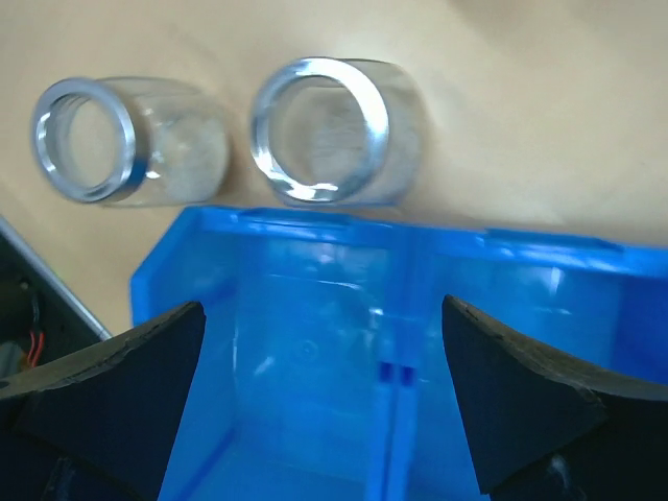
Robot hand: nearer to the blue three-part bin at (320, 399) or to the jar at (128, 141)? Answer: The jar.
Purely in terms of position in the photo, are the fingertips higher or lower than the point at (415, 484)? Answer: Higher.
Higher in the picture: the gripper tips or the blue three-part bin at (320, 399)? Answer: The gripper tips.
